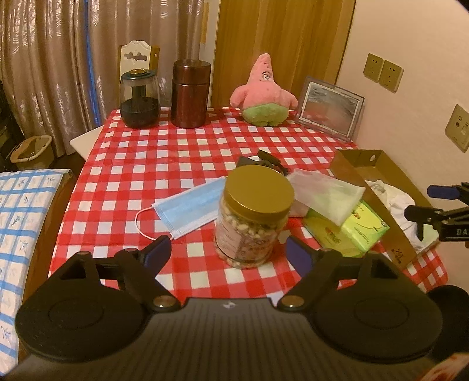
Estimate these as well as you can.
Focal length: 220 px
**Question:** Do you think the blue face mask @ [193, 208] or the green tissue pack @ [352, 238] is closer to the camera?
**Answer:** The green tissue pack is in front.

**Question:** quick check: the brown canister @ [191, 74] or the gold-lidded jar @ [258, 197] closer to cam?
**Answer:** It looks like the gold-lidded jar is nearer.

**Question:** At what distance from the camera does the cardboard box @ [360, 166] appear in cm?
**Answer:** About 57.2 centimetres from the camera.

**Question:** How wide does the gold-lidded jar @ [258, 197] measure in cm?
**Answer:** My estimate is 9.0 centimetres.

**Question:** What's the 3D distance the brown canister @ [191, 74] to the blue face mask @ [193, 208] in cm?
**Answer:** About 36.5 centimetres, straight-line.

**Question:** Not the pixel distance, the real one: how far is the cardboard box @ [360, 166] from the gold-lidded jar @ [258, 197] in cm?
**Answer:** I get 48.1 centimetres.

